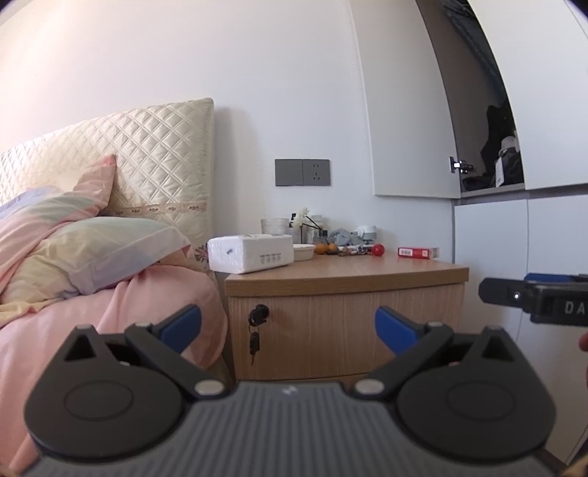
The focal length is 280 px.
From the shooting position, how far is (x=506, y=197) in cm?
61.8

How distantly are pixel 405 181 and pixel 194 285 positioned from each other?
0.723 metres

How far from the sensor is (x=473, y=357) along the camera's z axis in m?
0.062

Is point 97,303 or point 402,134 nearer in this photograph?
point 97,303

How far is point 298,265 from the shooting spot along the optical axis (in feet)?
1.713

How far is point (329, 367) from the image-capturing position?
1.316 ft

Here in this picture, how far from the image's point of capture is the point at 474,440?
0.112ft

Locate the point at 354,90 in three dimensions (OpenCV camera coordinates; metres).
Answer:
(0.220, -0.542, 0.831)

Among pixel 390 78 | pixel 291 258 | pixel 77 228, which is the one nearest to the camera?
pixel 77 228

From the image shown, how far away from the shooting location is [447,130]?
834mm

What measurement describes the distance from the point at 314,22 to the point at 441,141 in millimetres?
677

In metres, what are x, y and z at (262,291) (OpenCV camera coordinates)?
(-0.041, 0.068, 0.383)

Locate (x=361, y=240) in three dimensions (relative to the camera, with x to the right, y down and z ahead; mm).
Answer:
(211, -11, 800)

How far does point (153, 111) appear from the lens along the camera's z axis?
676 mm

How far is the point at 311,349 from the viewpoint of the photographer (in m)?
0.399

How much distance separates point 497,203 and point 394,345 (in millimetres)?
797

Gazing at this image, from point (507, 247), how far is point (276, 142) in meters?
0.781

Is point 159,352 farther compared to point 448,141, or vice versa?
point 448,141

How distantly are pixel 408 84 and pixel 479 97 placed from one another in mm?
377

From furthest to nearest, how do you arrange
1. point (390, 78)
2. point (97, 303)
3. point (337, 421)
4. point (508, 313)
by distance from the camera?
point (390, 78)
point (508, 313)
point (97, 303)
point (337, 421)

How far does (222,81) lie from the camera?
0.795 m

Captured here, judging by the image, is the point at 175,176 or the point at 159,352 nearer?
the point at 159,352

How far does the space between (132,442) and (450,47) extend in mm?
1398
